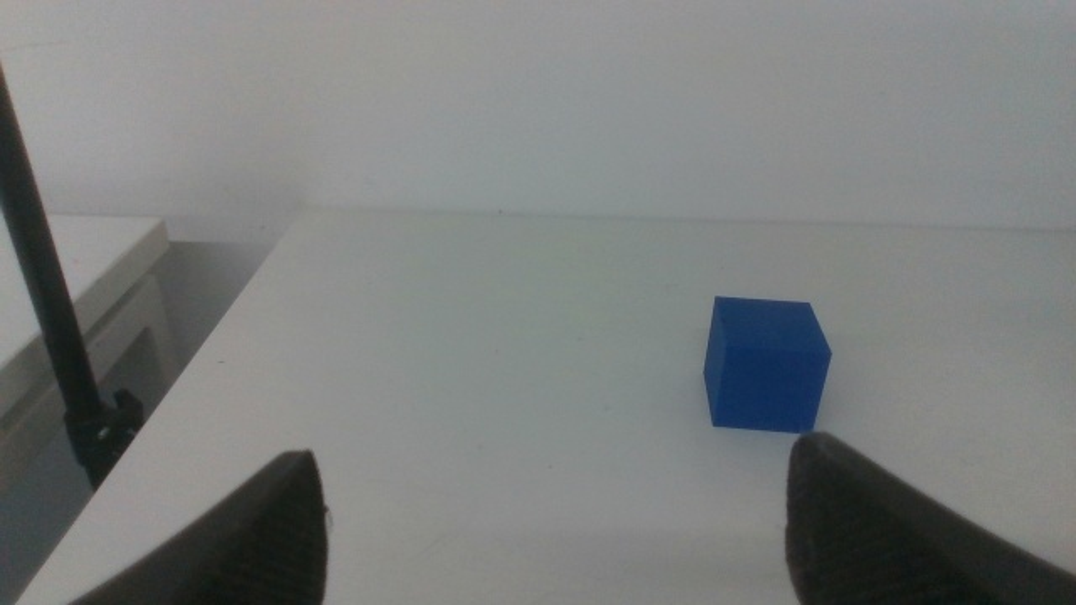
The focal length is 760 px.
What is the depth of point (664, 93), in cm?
57.6
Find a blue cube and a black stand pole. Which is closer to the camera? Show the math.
Blue cube: at (767, 352), depth ≈ 36.3 cm
Black stand pole: at (103, 427), depth ≈ 42.0 cm
Comparison: 36.3 < 42.0
Answer: blue cube
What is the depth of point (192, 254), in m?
0.651
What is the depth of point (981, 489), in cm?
35.8
